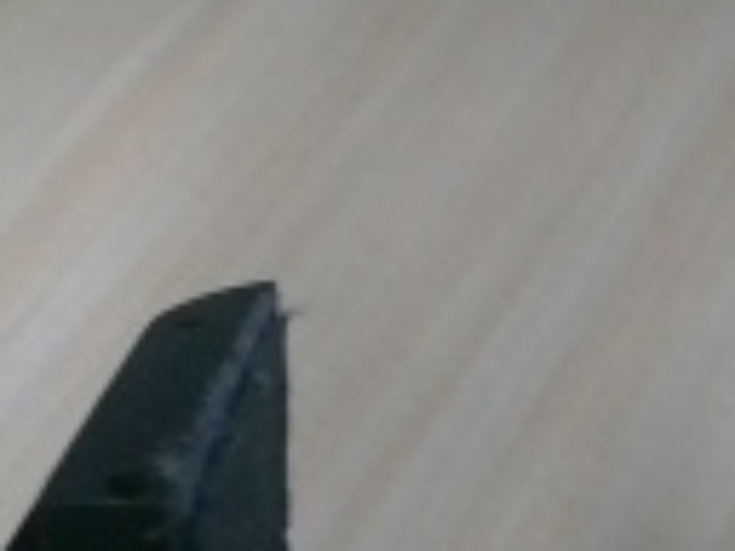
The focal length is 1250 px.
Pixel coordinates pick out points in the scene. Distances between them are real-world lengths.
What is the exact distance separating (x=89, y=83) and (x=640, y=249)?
0.098 m

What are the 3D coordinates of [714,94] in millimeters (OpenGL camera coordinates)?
(59, 31, -210)

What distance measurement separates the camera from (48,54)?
0.224 m

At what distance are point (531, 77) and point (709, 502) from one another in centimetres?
8.4

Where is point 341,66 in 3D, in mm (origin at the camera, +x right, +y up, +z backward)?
(-4, 36, -218)

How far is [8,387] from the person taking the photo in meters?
0.181

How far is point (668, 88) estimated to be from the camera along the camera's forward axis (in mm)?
211

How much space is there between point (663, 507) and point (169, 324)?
9.0 centimetres

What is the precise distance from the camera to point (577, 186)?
0.199 metres

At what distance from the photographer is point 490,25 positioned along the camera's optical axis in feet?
0.731

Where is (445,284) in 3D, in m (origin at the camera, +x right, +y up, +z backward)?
(0.012, -0.001, -0.188)

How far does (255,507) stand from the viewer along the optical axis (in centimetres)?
9.0

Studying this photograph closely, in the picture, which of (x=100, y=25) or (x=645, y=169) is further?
(x=100, y=25)

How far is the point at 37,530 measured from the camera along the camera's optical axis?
74mm

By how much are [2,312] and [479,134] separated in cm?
8.0

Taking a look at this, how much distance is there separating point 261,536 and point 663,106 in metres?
0.139

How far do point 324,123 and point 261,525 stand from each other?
0.127 m

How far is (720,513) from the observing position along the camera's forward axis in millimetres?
162

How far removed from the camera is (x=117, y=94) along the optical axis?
21.7cm
